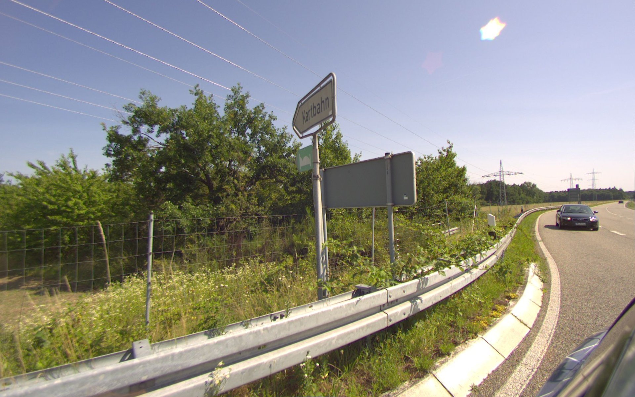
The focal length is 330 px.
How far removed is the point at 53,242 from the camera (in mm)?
16690

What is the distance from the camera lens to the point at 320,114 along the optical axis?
3278 millimetres

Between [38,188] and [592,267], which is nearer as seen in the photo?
[592,267]

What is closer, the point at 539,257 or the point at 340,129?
the point at 539,257

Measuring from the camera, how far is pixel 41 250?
15.9 metres

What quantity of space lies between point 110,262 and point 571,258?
1405cm

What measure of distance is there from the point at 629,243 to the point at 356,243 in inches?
416

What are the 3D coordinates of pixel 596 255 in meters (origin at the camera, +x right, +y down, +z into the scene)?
(7.83, 1.62, 9.07)

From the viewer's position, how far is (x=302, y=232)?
37.2 ft

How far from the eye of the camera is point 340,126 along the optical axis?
571 inches

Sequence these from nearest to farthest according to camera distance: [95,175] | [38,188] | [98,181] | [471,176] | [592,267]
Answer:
[592,267]
[38,188]
[95,175]
[98,181]
[471,176]

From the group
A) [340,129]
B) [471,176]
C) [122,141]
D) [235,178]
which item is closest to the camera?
[235,178]

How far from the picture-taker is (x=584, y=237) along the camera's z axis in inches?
554

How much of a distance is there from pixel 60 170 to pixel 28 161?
4.66m

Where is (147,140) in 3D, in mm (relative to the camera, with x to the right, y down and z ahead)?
(-6671, -2107, 13231)

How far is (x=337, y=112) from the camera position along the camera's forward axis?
2.90 m

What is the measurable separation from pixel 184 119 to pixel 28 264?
50.9 ft

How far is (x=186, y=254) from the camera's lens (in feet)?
33.0

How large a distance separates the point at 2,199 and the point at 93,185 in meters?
9.86

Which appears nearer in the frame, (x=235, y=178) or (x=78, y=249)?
(x=235, y=178)

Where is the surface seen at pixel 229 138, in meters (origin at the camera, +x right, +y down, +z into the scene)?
(-3.42, -2.21, 13.46)

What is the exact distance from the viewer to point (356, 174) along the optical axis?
5.74m

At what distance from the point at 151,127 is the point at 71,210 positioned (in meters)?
6.66
